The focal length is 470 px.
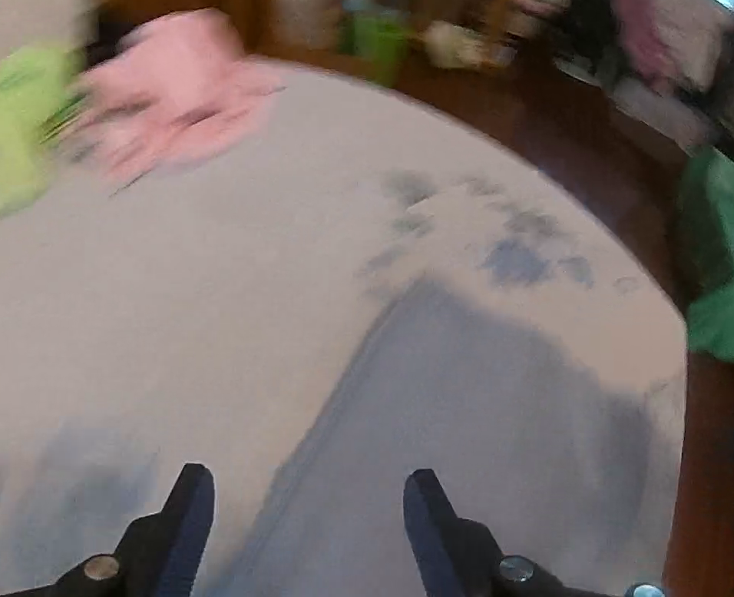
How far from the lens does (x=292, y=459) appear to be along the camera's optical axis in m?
0.256

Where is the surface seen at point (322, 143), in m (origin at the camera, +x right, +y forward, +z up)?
(-0.039, 0.434, 0.149)

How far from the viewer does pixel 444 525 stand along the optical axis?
9.0 centimetres

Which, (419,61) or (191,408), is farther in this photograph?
(419,61)

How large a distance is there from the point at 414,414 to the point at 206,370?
0.133 metres

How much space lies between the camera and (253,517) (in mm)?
232

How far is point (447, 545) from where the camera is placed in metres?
0.084

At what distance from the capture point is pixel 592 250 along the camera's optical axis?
42.0 centimetres

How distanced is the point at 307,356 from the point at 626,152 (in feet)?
6.676

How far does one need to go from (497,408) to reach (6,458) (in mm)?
320

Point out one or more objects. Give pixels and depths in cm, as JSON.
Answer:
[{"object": "pale blue-grey garment", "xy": [467, 391], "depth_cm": 30.2}, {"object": "pink garment", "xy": [183, 76], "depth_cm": 41.1}]

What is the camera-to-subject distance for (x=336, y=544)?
230mm

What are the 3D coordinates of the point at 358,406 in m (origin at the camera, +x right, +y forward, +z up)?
(-0.004, 0.284, -0.065)

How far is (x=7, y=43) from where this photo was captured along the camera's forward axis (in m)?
0.523

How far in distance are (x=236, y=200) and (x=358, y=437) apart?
0.216m

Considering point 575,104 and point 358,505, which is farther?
point 575,104

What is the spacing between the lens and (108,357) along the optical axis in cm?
27.3
